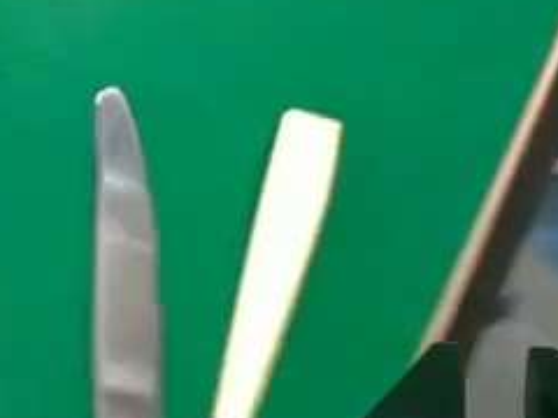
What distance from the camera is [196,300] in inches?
9.92

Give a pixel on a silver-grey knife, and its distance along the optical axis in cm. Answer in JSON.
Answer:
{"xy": [124, 296], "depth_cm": 24.3}

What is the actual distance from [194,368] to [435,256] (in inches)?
3.88

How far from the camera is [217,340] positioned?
0.258m

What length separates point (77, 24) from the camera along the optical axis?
222 mm

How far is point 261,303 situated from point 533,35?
14.3 cm

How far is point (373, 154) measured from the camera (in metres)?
0.265

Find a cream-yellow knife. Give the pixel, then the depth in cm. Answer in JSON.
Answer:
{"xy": [273, 275], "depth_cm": 26.1}

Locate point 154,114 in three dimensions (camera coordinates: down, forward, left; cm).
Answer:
(-2.7, 23.4, 3.5)

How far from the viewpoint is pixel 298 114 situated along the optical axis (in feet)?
0.822

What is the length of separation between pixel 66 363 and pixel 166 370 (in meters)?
0.031

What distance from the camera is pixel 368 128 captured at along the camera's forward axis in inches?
10.30

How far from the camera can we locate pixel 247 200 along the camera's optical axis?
0.824ft

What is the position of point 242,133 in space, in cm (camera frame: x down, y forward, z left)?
(-2.4, 24.5, 1.0)

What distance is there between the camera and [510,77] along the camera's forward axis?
27.9 cm

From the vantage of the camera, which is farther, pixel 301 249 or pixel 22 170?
pixel 301 249

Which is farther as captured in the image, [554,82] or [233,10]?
[554,82]

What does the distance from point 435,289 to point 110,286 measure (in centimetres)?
12.2
